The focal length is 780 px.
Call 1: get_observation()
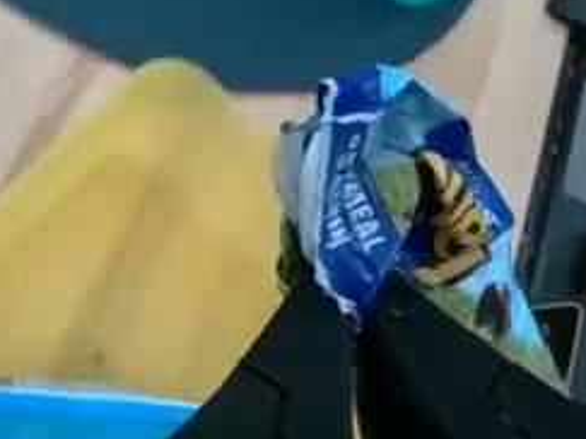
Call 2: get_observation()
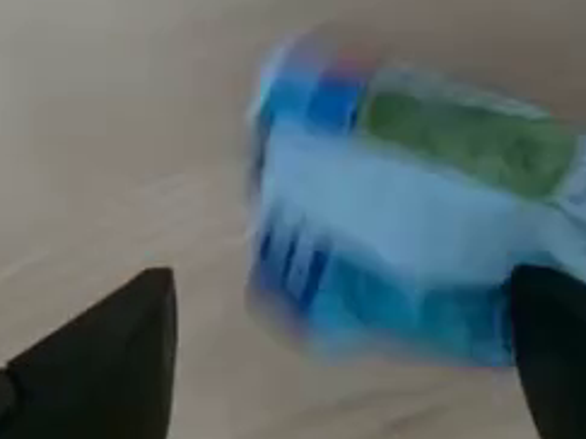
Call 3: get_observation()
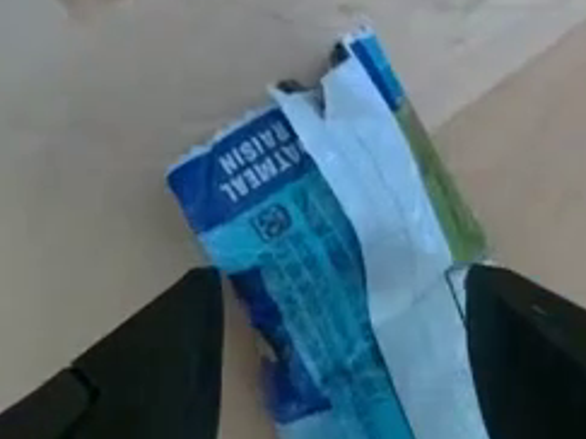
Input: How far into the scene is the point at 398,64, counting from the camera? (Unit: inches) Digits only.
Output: 5.0
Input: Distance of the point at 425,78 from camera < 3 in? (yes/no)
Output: no
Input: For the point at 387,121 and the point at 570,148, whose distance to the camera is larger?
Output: point at 570,148
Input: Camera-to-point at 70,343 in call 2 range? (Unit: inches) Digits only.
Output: 3.2
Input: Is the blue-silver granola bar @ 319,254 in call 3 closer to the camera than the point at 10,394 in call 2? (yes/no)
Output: no
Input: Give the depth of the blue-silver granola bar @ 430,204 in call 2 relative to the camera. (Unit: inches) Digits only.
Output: 4.2
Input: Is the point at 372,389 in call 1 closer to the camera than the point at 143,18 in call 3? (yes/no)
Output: yes
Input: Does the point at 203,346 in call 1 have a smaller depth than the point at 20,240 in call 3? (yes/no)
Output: no
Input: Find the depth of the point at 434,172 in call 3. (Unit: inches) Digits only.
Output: 4.4
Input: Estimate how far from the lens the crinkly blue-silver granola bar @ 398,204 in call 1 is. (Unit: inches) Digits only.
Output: 4.1
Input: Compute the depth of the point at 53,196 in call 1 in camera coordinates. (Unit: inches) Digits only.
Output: 11.6
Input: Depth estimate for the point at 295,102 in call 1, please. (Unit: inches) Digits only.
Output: 13.9
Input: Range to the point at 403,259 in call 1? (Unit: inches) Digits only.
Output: 4.1
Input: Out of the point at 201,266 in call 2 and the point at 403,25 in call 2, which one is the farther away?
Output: point at 201,266 in call 2
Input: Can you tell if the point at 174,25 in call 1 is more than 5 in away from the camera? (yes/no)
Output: yes
